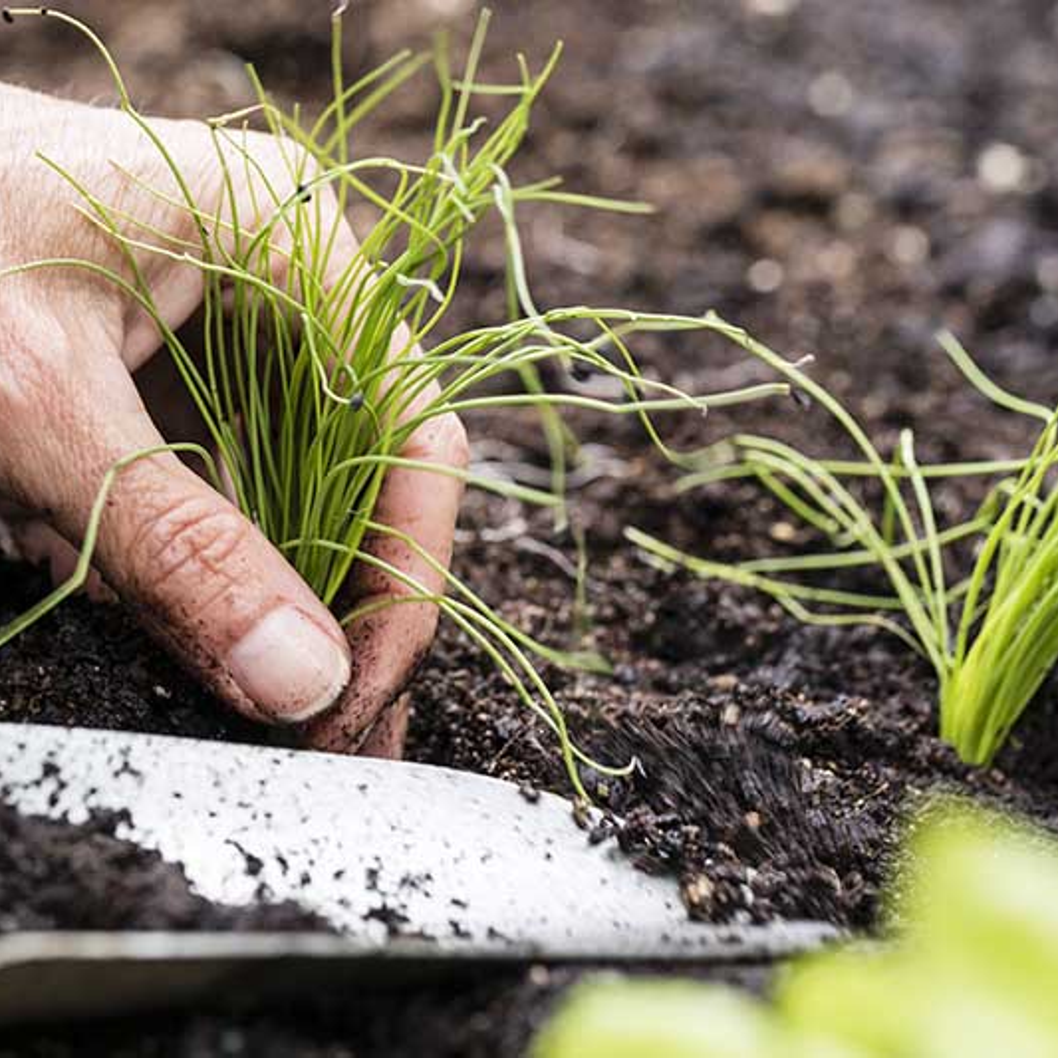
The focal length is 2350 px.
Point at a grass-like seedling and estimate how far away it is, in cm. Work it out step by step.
Pixel: (372, 330)
Edges: (44, 8), (610, 771)
Apparent size = √((610 - 44)² + (771 - 8)²) = 950 px
True size ≈ 15.8 cm
Distance = focal length · true size / apparent size = 2350 · 15.8 / 950 = 39.1 cm
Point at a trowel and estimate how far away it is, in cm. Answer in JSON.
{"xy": [221, 842], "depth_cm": 33.5}
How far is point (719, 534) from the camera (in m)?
0.490
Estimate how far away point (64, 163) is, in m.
0.385
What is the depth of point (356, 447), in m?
0.391
